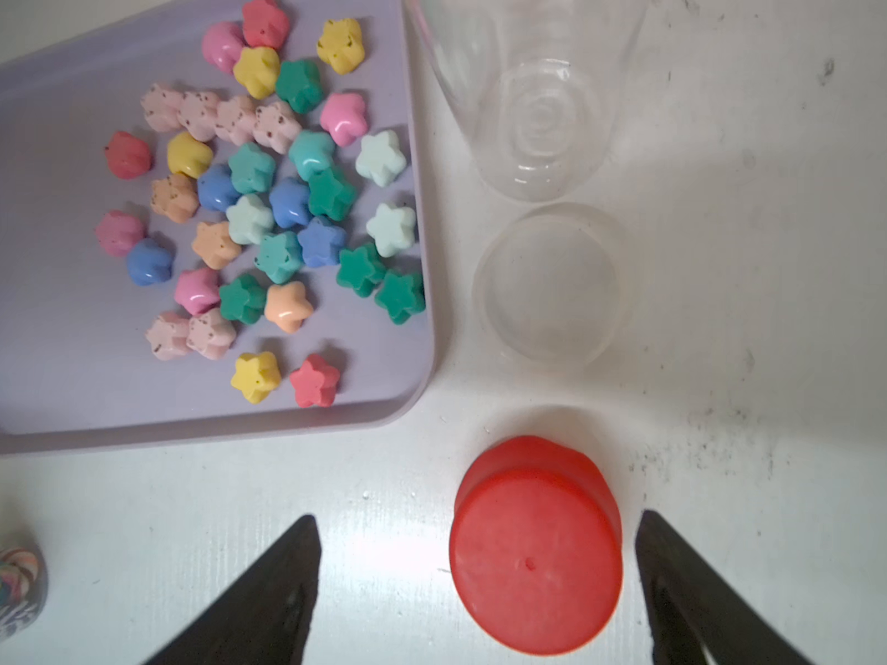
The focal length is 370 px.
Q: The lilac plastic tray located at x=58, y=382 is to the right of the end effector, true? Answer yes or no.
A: No.
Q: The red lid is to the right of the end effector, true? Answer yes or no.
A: Yes.
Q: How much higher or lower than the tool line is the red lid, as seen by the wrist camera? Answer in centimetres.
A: 4.6cm down.
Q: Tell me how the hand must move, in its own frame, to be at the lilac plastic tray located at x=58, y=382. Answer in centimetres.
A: 24.2cm left, 3.7cm down, 11.7cm forward.
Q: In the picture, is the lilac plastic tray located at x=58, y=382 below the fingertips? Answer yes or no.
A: No.
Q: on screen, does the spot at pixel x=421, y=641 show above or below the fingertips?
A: Below.
